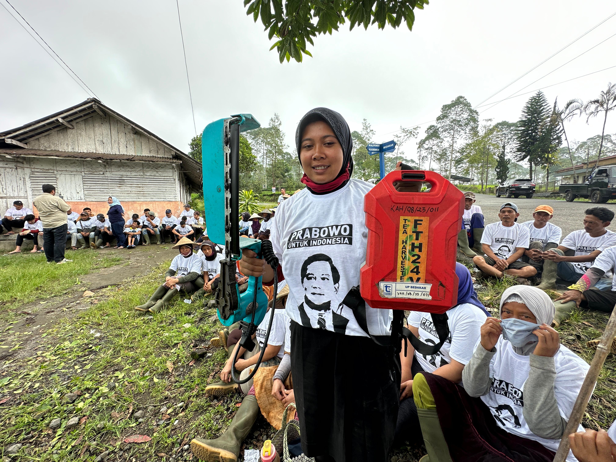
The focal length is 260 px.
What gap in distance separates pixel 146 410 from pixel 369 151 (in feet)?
17.3

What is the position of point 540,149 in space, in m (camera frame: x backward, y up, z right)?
(-25.31, 8.10, 23.05)

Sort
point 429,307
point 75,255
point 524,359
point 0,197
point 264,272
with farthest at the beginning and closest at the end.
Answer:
point 0,197
point 75,255
point 524,359
point 264,272
point 429,307

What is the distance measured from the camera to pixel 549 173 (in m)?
26.1

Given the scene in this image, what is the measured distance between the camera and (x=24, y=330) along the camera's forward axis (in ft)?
12.1

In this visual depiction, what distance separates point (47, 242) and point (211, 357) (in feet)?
23.3

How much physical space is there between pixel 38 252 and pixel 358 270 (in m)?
11.9

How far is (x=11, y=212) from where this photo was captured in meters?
9.42

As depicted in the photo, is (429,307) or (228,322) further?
(228,322)

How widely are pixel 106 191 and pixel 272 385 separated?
1302cm

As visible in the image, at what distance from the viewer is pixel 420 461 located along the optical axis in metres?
1.67

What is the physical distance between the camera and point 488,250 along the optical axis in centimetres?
474

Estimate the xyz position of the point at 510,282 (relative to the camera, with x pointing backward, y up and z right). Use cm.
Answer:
(-409, -83, 325)

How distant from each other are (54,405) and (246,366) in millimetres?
1795

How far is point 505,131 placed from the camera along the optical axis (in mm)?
33156

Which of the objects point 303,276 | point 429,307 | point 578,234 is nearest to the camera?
point 429,307

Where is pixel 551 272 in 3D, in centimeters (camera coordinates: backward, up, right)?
(-404, -66, 386)

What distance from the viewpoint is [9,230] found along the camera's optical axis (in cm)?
930

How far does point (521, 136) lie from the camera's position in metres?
26.8

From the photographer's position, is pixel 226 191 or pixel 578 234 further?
pixel 578 234

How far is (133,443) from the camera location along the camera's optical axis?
201 cm

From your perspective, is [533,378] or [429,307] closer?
[429,307]

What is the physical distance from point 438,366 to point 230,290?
5.88ft
